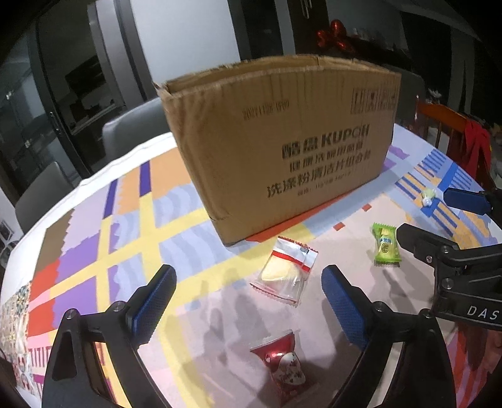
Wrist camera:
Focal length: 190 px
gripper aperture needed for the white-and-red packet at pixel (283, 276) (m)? About 0.040 meters.
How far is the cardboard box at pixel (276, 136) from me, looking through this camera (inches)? I'd estimate 5.0 inches.
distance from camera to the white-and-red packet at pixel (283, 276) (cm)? Roughly 15.7 centimeters.
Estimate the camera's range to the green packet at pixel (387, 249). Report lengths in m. 0.149 meters.
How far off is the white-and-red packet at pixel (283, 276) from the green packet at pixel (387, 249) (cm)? Just about 10.7 centimeters.
